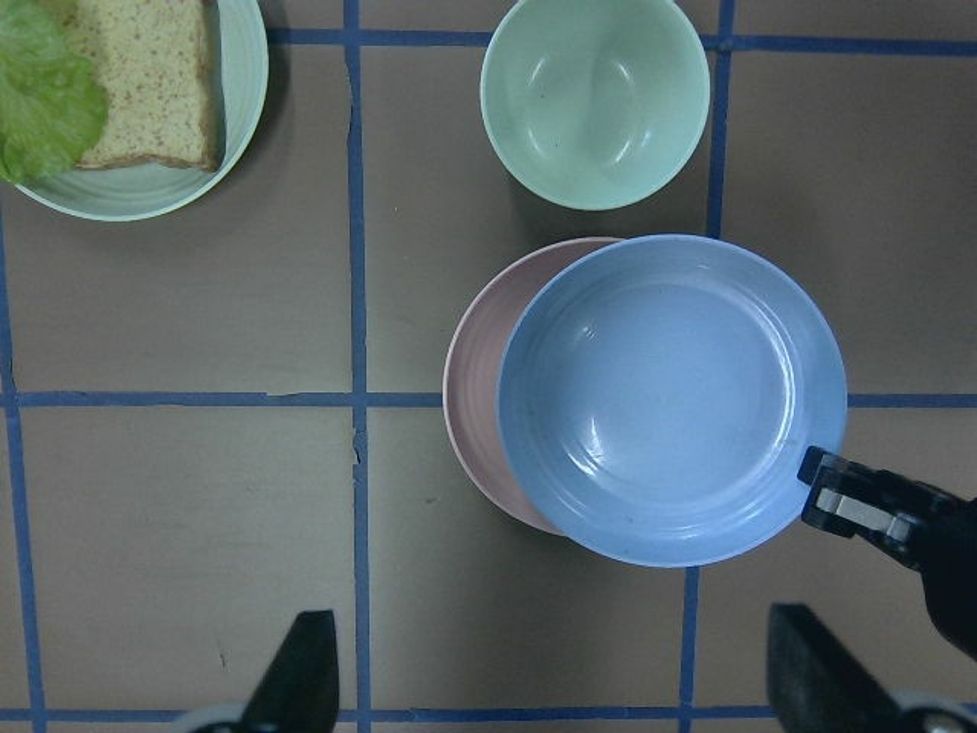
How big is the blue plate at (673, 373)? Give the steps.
Actual size ≈ 18.8 cm
Edges: (498, 400), (846, 400)
Size in pixels = 846 − 498 = 348 px
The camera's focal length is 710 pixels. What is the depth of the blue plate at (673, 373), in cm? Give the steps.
Distance from the camera = focal length × actual size ÷ size in pixels = 710 × 18.8 ÷ 348 = 38.4 cm
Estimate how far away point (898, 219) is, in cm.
47.8
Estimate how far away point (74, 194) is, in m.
0.454
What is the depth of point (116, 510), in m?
0.504
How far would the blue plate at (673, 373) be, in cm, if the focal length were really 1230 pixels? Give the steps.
Distance from the camera = focal length × actual size ÷ size in pixels = 1230 × 18.8 ÷ 348 = 66.4 cm
